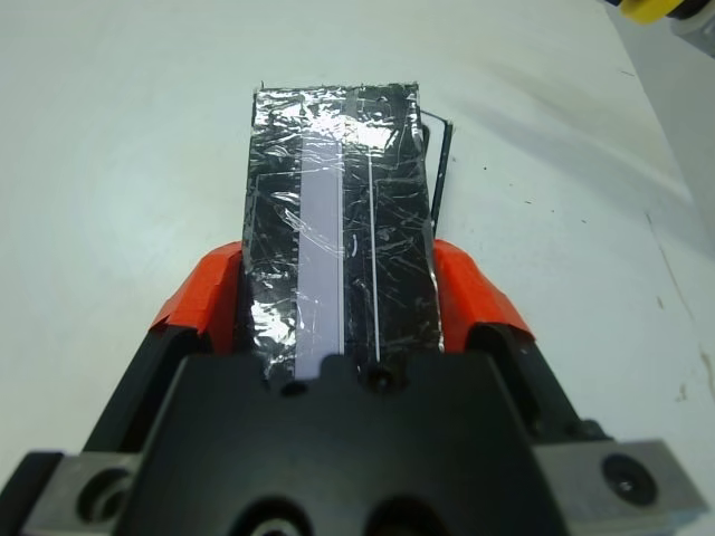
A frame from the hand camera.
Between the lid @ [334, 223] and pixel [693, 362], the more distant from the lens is pixel [693, 362].
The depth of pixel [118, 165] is sixteen centimetres.
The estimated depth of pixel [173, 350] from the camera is eight centimetres.
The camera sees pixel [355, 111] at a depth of thirteen centimetres.
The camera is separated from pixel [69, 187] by fourteen centimetres.
